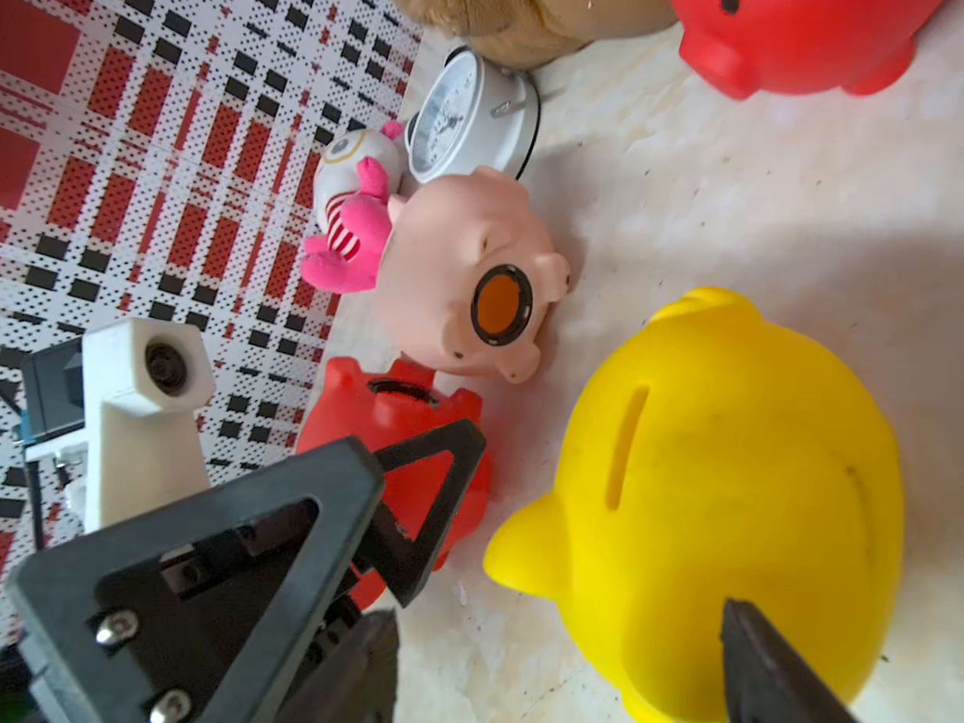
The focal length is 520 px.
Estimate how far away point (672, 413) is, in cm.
12.1
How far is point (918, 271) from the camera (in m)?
0.19
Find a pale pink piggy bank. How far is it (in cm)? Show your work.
Pixel: (473, 273)
Endpoints: (457, 373), (492, 169)
Size in the image = √((492 − 457)² + (373 − 169)²) = 207 px
Physical size ≈ 11.6 cm
Depth = focal length × physical size / size in the image = 520 × 11.6 / 207 = 29.1 cm
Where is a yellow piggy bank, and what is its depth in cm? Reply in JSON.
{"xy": [727, 486], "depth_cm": 11.2}
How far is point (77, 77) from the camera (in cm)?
53.9
